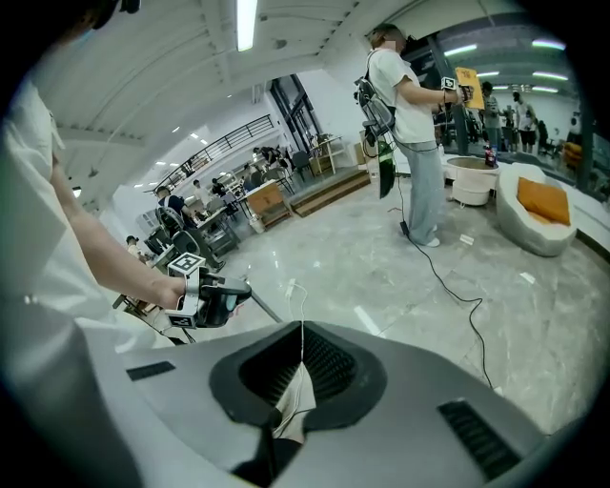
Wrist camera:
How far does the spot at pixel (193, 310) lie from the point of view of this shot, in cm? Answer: approx. 22.0 cm
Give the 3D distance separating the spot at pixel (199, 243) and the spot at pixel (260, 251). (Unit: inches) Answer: approx. 39.4 in
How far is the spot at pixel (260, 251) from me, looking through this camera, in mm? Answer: approx. 2091 mm
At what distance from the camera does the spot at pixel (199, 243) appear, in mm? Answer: approx. 1963 mm
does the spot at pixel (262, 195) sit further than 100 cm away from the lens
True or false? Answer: true
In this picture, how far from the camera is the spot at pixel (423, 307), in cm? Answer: approx. 66.8 cm
